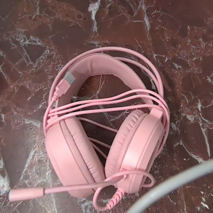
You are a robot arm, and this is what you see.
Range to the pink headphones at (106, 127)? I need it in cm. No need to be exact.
Around 34 cm
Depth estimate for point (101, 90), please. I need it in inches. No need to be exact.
Around 14 in
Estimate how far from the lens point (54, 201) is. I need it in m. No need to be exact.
Around 0.31 m
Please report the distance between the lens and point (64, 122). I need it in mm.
Around 258 mm
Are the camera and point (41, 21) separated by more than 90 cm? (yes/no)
No
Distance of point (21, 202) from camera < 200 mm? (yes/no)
No
